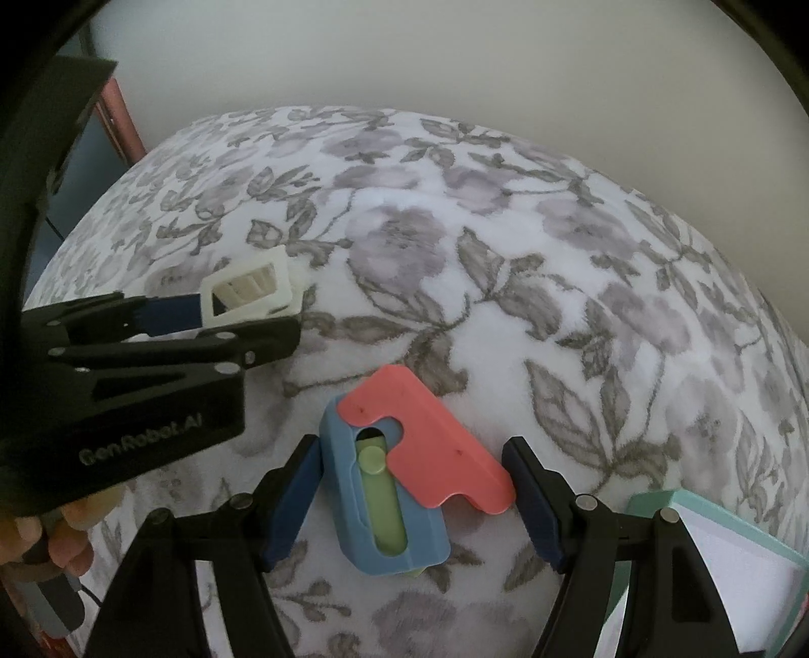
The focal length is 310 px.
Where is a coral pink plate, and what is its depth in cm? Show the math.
Position in the image: (430, 436)
Edges: (397, 478), (458, 422)
Apparent span = √((458 − 397)² + (478 − 422)²) = 83 px
Real span ≈ 2.8 cm
Distance = focal length × real span ÷ apparent span = 310 × 2.8 ÷ 83 = 10.5 cm
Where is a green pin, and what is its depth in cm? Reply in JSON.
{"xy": [377, 486], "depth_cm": 10.0}
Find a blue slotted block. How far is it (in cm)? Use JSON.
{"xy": [349, 522], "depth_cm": 9.3}
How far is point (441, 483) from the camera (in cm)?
9.6
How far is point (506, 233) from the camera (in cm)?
17.3
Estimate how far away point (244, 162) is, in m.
0.250
